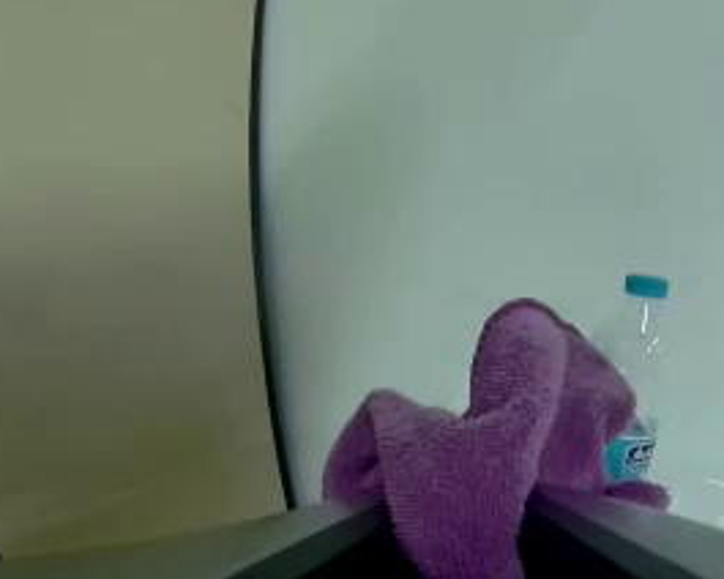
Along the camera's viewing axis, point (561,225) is 353 mm out.
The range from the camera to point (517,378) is 94 mm.
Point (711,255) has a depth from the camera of 263 mm.
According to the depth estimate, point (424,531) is 74 mm from the camera.
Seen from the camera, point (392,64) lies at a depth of 469 mm.
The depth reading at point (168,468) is 534 mm.
